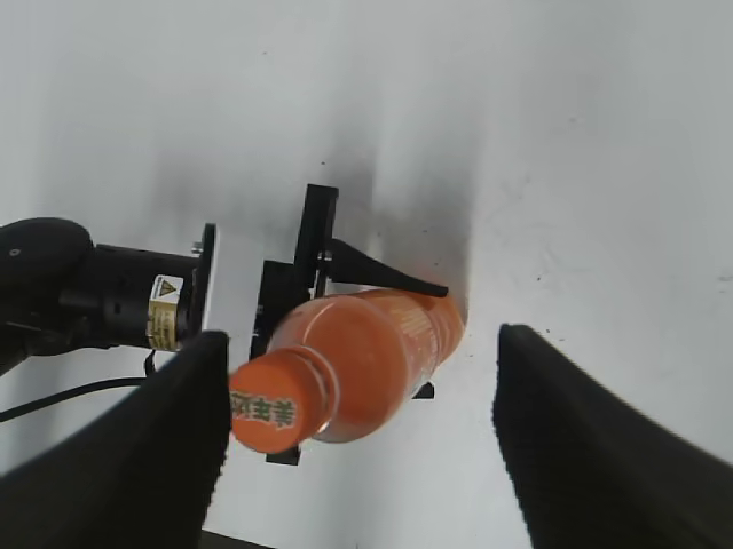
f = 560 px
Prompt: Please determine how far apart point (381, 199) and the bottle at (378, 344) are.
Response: About 0.208 metres

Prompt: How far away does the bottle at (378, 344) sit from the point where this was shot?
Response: About 0.209 metres

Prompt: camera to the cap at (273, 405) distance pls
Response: About 0.166 metres

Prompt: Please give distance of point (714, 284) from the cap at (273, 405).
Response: About 0.301 metres

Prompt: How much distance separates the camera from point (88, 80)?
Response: About 0.471 metres

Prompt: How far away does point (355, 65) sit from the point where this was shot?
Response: About 0.409 metres

